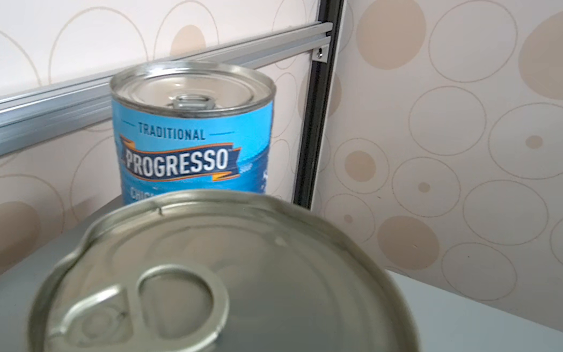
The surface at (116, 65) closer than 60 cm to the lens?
yes
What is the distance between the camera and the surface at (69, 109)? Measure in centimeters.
26.2 cm
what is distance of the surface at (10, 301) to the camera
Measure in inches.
7.2 in
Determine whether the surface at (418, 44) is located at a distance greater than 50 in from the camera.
no
